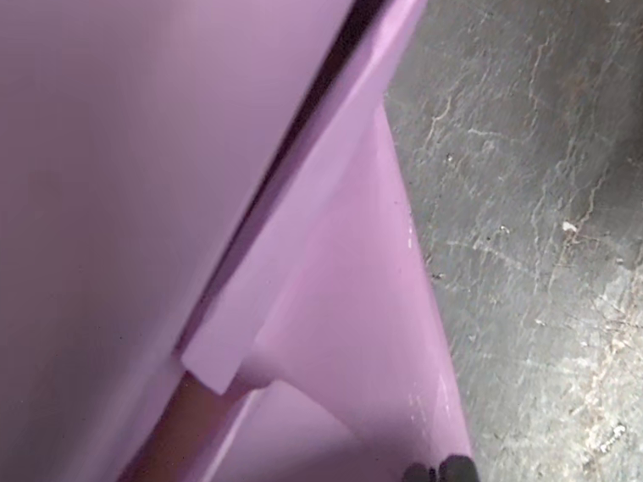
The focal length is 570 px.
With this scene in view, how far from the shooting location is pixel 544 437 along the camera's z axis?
118mm

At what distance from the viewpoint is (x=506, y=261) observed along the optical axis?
0.395 ft

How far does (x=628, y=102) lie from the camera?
0.396ft

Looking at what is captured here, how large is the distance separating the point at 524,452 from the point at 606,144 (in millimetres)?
66

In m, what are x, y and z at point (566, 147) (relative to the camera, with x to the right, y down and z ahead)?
(0.056, -0.020, 0.121)

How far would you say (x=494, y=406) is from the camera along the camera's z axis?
11.9cm

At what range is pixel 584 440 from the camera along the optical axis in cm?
11.7

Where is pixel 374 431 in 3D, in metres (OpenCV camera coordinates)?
(0.010, 0.031, 0.103)

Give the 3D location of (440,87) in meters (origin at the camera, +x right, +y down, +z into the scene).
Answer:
(0.027, -0.032, 0.123)

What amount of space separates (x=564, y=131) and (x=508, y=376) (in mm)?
53

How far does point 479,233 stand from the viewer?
4.76 inches

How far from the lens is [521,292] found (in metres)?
0.120

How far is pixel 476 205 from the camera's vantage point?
0.398 ft

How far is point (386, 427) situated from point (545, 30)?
8.9 centimetres

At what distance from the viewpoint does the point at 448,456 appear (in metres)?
0.095
